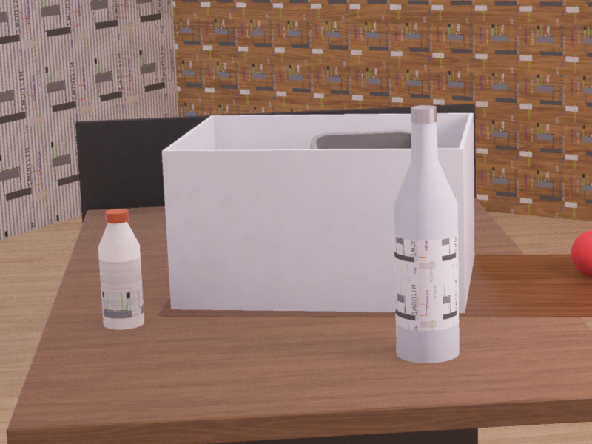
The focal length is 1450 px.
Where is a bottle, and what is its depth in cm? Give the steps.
Location: (425, 251)
Edges: (423, 105), (428, 362)
Span in the image = sqrt((428 - 423)**2 + (362 - 105)**2) = 257 px
Physical span ~ 30.6 cm
Distance = focal length * physical span / span in the image = 1450 * 30.6 / 257 = 172.6 cm
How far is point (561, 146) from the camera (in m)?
5.318
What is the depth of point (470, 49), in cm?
543.0
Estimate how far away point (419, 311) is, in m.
1.712
